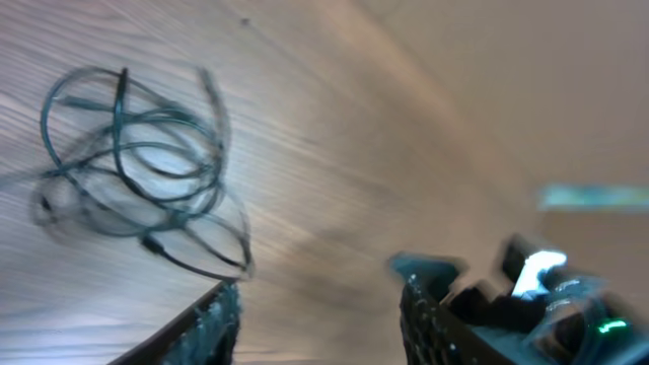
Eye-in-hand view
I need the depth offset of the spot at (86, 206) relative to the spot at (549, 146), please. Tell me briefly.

Approximately -40.8 centimeters.

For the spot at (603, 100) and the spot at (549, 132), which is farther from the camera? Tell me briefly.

The spot at (549, 132) is further away.

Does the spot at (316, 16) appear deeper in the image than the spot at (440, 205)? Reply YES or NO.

NO

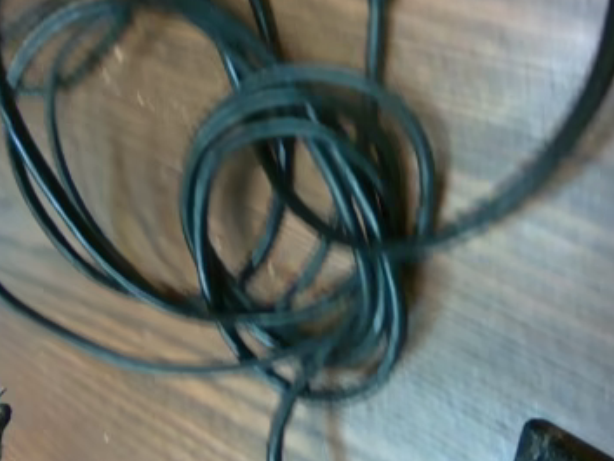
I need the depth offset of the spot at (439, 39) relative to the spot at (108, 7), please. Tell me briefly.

Approximately -5.4 centimeters.

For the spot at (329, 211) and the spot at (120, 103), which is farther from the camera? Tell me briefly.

The spot at (120, 103) is further away.

